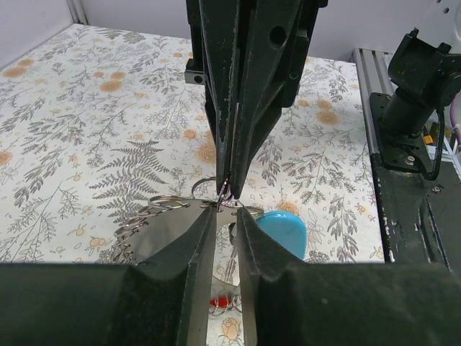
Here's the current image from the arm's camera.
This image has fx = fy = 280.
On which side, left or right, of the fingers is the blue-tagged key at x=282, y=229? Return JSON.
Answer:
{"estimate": "right"}
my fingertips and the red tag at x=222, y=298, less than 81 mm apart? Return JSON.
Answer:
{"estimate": false}
